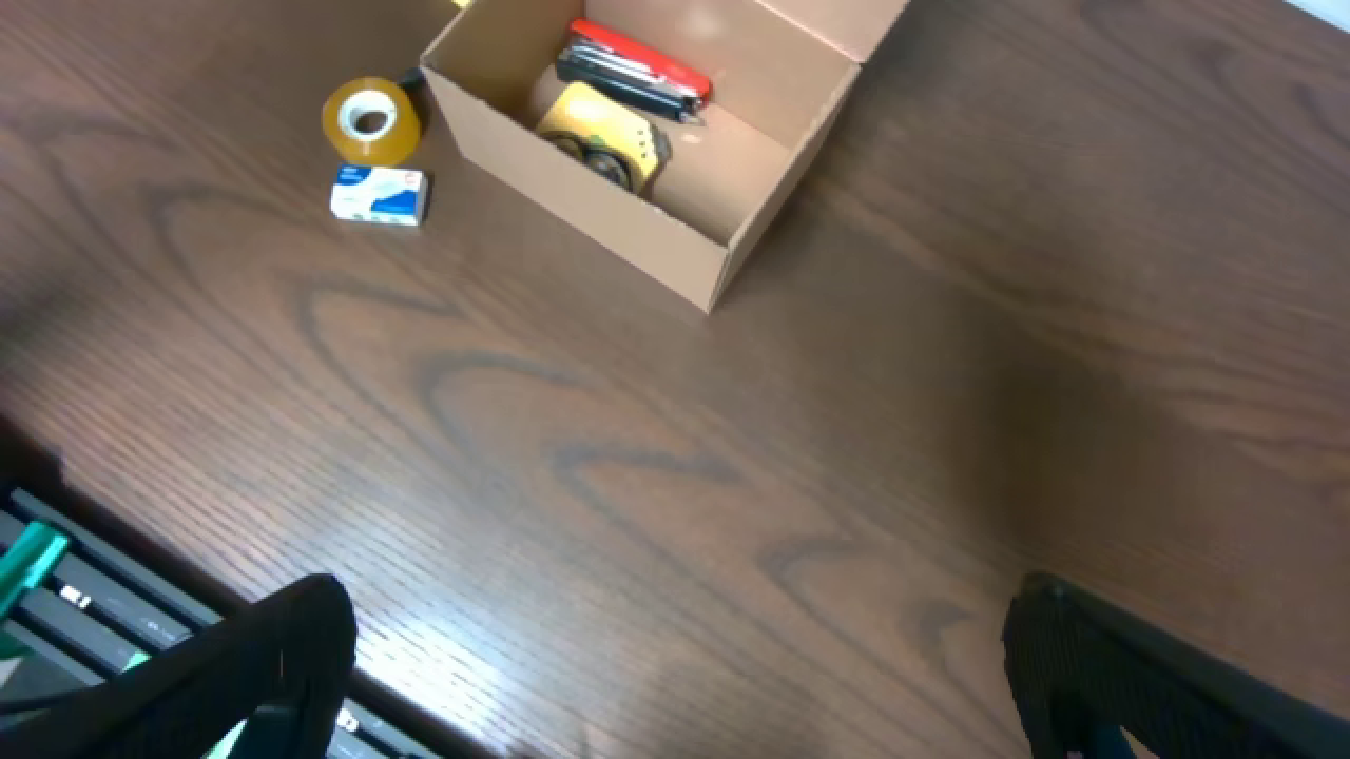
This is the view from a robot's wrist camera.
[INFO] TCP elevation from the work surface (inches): 12.2
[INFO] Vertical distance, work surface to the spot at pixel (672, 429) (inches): 0.0
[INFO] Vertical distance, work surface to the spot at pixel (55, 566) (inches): 0.8
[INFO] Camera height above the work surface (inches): 16.2
